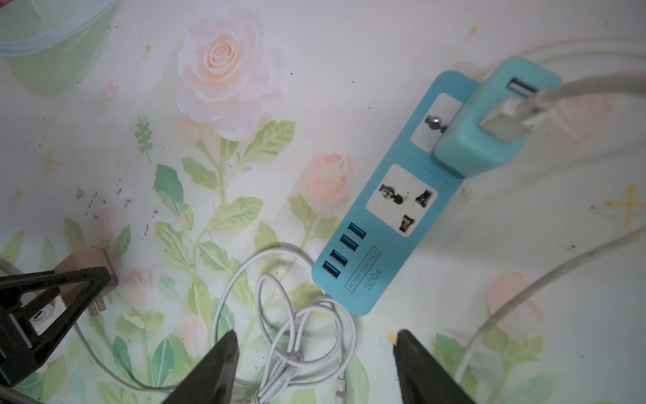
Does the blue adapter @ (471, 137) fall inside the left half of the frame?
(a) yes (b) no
b
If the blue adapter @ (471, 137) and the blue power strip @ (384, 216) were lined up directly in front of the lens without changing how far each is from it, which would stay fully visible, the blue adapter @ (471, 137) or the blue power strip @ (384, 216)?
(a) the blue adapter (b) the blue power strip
a
